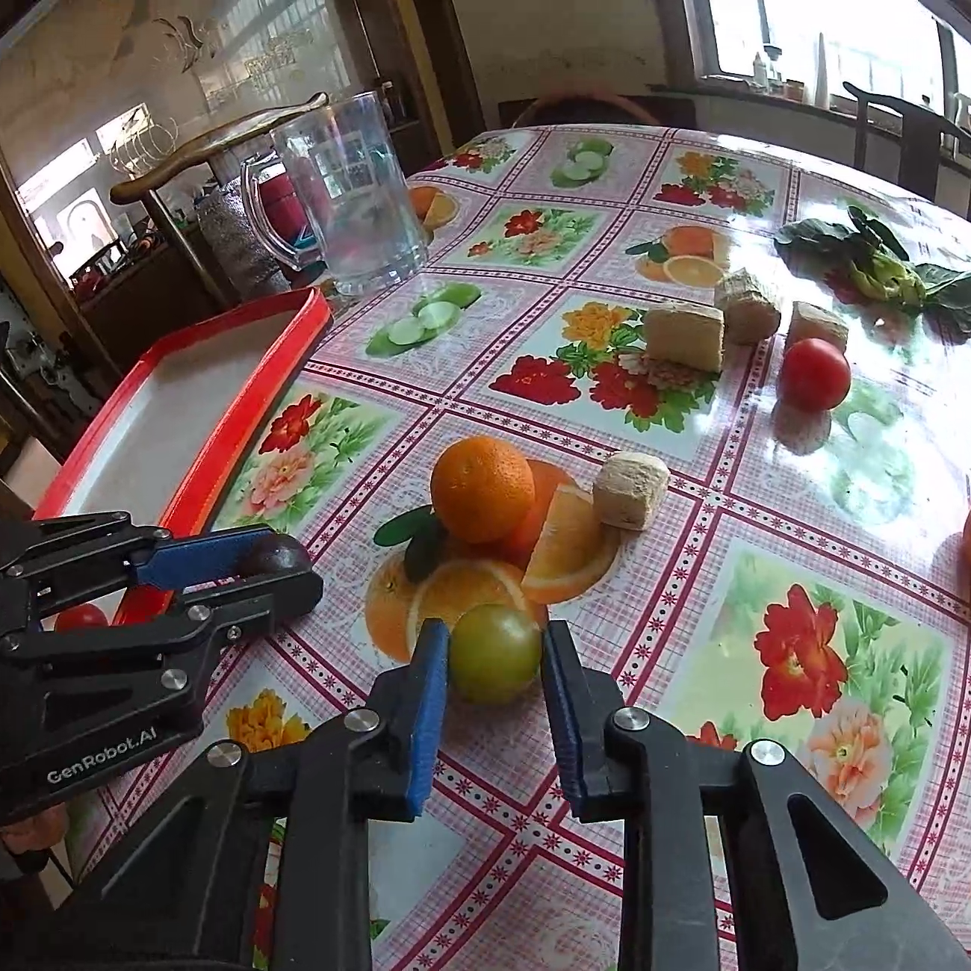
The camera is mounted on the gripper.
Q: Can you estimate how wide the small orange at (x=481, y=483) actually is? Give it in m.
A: About 0.034 m.
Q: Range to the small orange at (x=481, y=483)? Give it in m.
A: About 0.139 m.
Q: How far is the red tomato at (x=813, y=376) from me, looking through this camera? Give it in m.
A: About 0.147 m.
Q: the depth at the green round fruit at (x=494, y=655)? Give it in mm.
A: About 112 mm.
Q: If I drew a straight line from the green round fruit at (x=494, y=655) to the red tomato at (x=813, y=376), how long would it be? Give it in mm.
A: About 163 mm.
